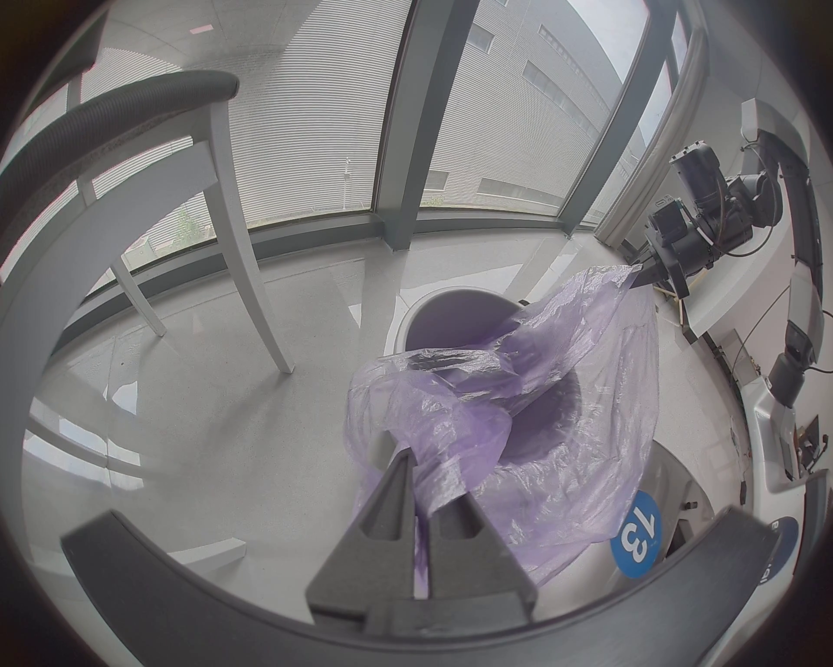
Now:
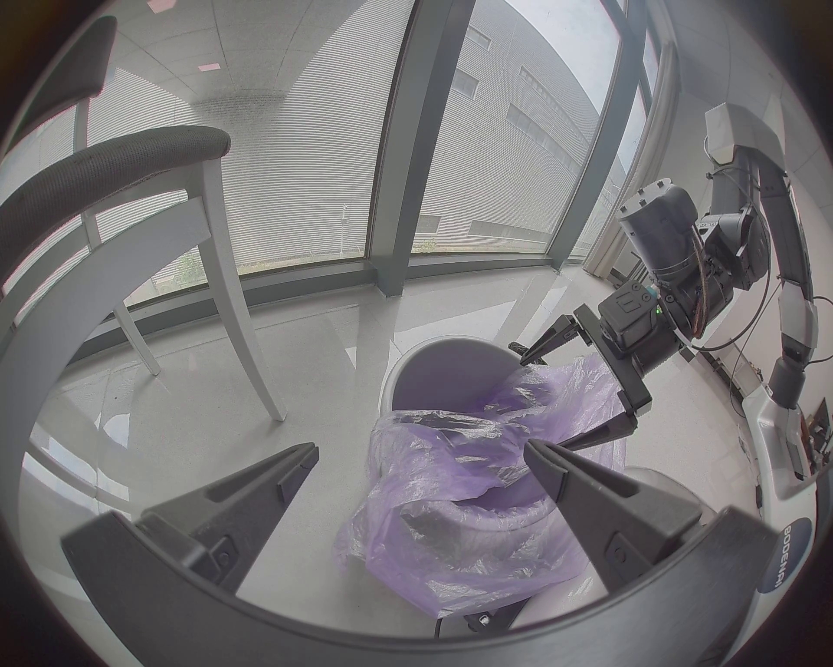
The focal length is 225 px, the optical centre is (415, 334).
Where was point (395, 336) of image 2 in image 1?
[401, 292]
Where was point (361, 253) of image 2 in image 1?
[366, 207]
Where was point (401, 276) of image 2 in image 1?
[409, 230]
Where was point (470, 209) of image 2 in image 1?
[481, 165]
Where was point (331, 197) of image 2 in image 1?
[336, 149]
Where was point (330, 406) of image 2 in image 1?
[337, 358]
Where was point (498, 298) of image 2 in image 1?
[506, 258]
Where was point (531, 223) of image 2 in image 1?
[543, 186]
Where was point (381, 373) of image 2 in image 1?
[388, 326]
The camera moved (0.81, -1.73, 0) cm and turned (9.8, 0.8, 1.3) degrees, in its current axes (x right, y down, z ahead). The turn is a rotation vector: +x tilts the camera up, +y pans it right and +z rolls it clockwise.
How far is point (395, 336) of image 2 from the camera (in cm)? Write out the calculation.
In image 1: (401, 292)
Lens distortion: small
Without the rotation = (401, 292) rotated by (-9.8, -0.8, -1.3) degrees = (398, 331)
Disparity in y = 331 - 336 = -5 px, too small to triangulate
Depth ~ 61.0 cm
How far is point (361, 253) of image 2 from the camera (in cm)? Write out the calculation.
In image 1: (366, 207)
Lens distortion: too large to triangulate
Depth ~ 73.9 cm
